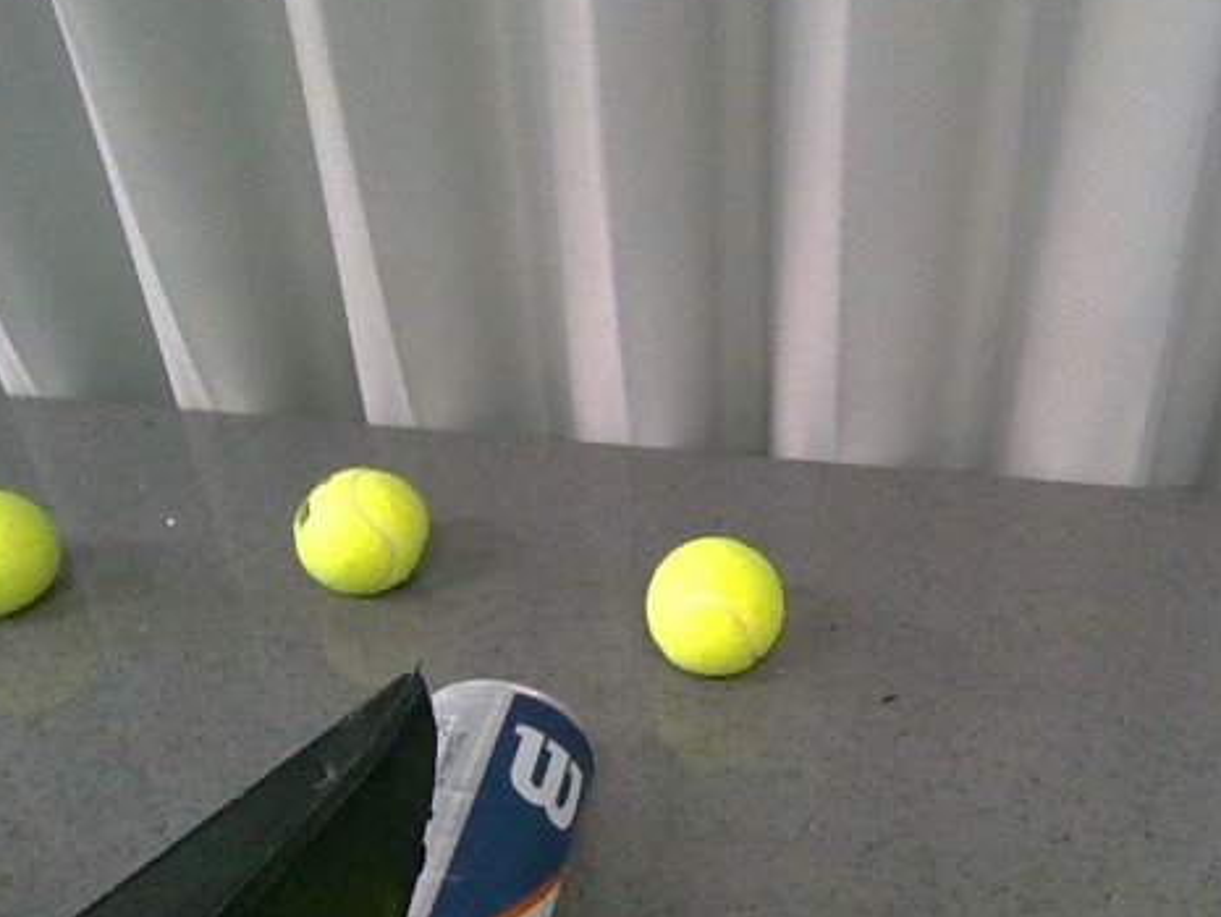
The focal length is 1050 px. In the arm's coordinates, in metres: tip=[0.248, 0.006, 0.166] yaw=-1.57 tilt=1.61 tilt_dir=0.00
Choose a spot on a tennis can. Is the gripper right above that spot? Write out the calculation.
Tennis can: pixel (491, 881)
Where the gripper would land: below the picture
Error right in the picture ≈ -0.102 m
Error up in the picture ≈ 0.158 m
Picture right, in the arm's axes = (cos(yaw), sin(yaw)) = (cos(-1.57), sin(-1.57)) = (0.001, -1.000)
Picture up, in the arm's axes = (-sin(yaw), cos(yaw)) = (1.000, 0.001)
Move = error right × picture right + error up × picture up = -0.102 × (0.001, -1.000) + 0.158 × (1.000, 0.001) = (0.158, 0.102) m
New position = tip + move = (0.248, 0.006) + (0.158, 0.102) = (0.406, 0.108) m
Distance to move = √(0.158² + 0.102²) = 0.188 m
Lined up (within 0.02 m)? 0.188 ≥ 0.02, so no
